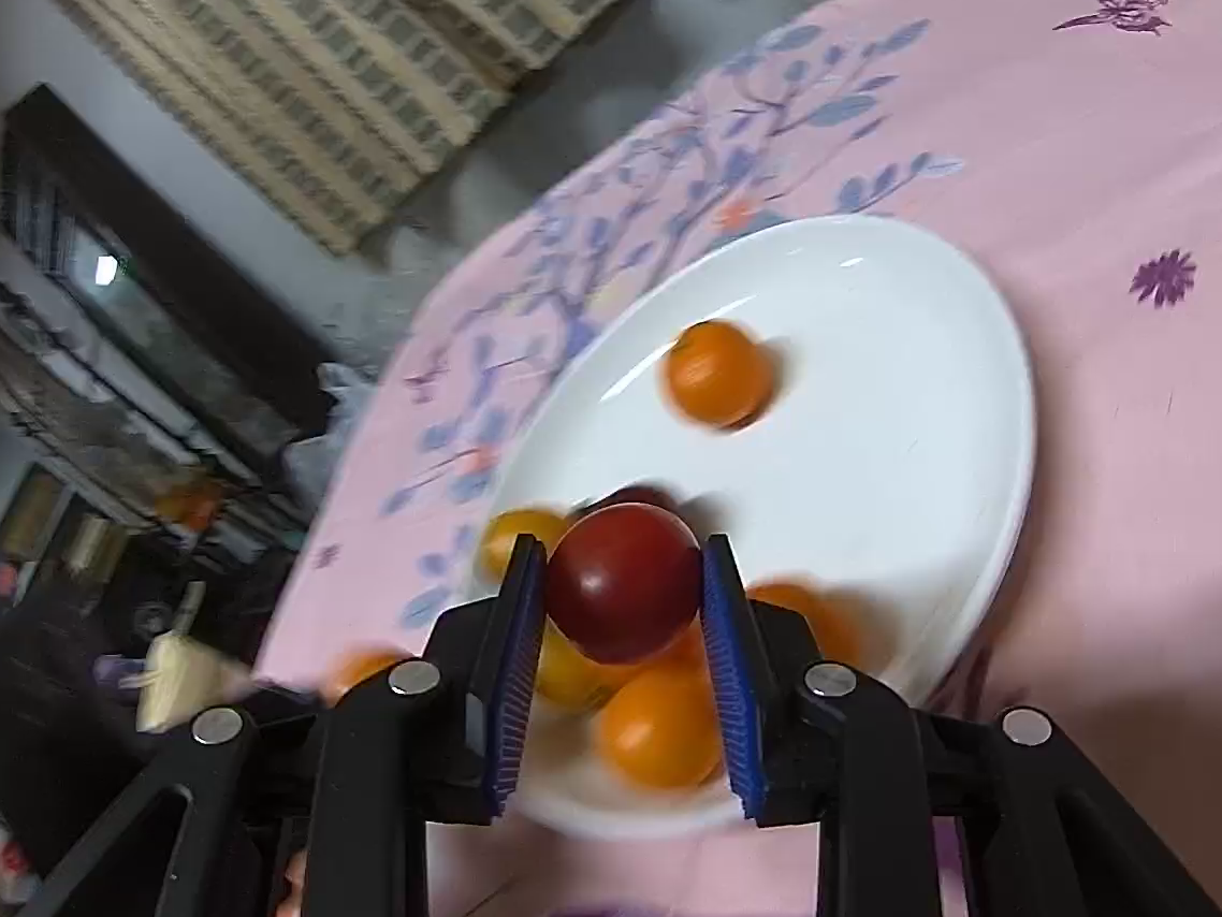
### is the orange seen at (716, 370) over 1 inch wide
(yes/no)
Yes

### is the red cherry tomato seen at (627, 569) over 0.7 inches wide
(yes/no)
Yes

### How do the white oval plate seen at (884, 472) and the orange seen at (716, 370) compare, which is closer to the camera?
The white oval plate

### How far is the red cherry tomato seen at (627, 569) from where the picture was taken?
0.110 metres

